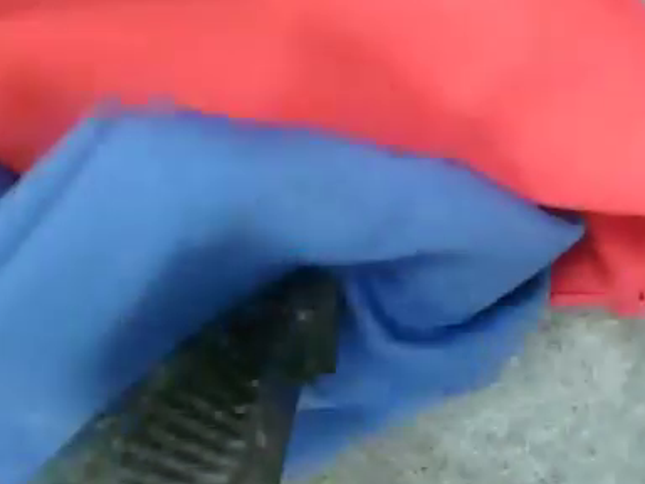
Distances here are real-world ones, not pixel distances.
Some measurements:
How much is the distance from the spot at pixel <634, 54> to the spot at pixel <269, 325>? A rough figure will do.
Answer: 3 inches
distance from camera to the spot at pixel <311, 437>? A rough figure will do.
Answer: 6 inches
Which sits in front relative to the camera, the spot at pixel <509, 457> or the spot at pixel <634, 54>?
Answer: The spot at pixel <634, 54>
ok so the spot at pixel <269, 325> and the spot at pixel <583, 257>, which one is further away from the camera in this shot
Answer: The spot at pixel <583, 257>
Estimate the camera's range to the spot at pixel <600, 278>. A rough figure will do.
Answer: 5 inches
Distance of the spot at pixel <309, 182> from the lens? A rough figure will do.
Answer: 5 inches
